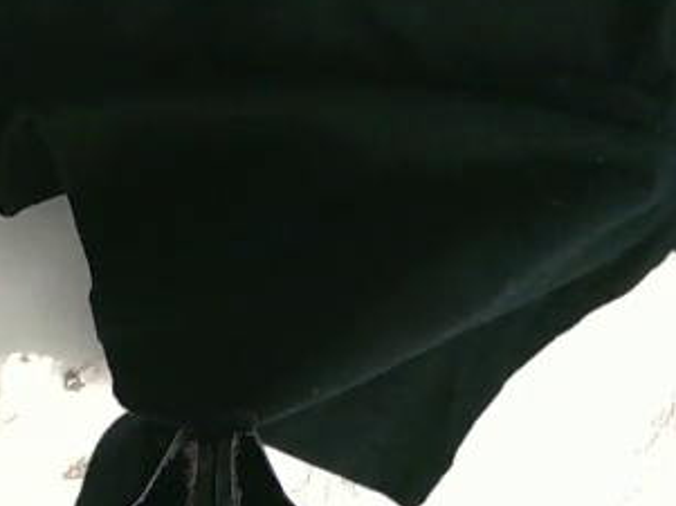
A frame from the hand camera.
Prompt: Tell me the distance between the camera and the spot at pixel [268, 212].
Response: approximately 21.0 cm

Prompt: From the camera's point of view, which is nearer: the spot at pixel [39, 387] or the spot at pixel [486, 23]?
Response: the spot at pixel [39, 387]

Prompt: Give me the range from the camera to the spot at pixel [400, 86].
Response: approximately 22.9 cm

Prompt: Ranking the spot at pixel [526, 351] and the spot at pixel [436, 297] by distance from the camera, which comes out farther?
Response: the spot at pixel [526, 351]

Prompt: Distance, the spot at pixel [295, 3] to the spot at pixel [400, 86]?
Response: approximately 3.6 cm

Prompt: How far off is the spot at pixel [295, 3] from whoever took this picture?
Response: approximately 20.8 cm

